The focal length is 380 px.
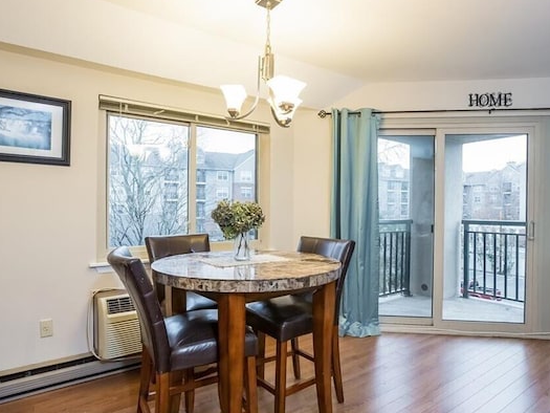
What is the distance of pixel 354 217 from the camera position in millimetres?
3488

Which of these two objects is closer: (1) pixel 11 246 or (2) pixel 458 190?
(1) pixel 11 246

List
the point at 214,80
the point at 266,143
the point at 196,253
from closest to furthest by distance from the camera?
the point at 196,253 < the point at 214,80 < the point at 266,143

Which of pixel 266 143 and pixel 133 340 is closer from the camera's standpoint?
pixel 133 340

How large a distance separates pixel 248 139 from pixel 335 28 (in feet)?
4.45

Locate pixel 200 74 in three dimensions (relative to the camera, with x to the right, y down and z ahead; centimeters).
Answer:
(-56, -100, 288)

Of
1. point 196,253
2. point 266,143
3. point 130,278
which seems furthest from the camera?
point 266,143

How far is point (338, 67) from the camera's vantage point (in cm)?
324

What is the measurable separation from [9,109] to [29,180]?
1.43ft

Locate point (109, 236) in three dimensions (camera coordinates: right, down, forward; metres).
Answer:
(-1.22, 0.22, 2.78)

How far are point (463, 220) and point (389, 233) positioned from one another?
708 mm

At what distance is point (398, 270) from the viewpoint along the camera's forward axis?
3.81 meters

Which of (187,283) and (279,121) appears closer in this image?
(187,283)

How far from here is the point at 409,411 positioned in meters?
2.17

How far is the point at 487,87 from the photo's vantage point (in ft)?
11.4

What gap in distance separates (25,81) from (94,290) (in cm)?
141

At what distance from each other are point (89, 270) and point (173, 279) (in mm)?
1253

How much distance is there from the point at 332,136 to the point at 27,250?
2.62m

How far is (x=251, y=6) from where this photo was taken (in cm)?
227

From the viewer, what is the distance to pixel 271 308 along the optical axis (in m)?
2.18

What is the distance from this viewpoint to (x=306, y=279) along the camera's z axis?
1695mm

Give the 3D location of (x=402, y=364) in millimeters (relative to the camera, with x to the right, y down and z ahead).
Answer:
(963, 1188, 2826)

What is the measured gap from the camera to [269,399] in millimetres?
2306
